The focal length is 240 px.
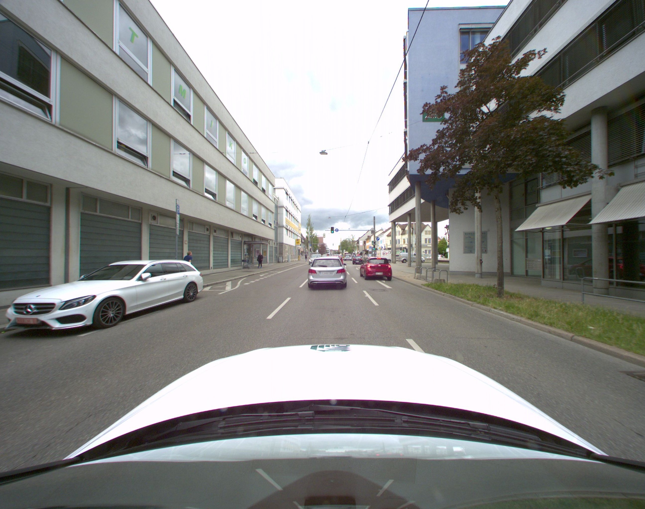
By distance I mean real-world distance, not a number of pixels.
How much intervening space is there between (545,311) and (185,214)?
1633cm

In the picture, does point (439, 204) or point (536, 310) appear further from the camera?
point (439, 204)

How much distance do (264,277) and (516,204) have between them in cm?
1960

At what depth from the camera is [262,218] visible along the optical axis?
30.5m

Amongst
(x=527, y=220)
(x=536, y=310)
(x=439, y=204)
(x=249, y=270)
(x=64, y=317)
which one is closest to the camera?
(x=64, y=317)

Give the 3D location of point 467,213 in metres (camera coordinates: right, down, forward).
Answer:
(11.21, -3.13, 19.24)

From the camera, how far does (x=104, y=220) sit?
10.1 metres

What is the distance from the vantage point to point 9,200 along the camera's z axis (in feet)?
23.3

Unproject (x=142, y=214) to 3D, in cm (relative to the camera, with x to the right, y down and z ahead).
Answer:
(-924, -192, 1211)

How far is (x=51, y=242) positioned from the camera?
8.17 metres

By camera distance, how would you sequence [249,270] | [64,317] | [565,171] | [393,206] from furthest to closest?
[393,206], [249,270], [565,171], [64,317]

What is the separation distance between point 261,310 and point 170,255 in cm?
1061

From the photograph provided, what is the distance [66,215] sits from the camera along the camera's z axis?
28.2 feet

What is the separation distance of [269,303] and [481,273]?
15180mm

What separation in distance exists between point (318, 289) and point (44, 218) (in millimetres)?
9780

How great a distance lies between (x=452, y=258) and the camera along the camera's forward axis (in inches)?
775

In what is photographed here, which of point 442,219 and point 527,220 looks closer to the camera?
point 527,220

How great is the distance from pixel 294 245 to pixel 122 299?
163 ft

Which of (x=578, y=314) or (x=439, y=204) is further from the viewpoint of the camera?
(x=439, y=204)

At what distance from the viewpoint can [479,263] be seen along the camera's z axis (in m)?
16.5

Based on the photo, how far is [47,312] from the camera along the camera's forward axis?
4750 millimetres

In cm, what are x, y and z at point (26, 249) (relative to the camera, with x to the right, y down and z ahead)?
(-934, -11, 751)

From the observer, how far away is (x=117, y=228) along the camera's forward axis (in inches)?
420
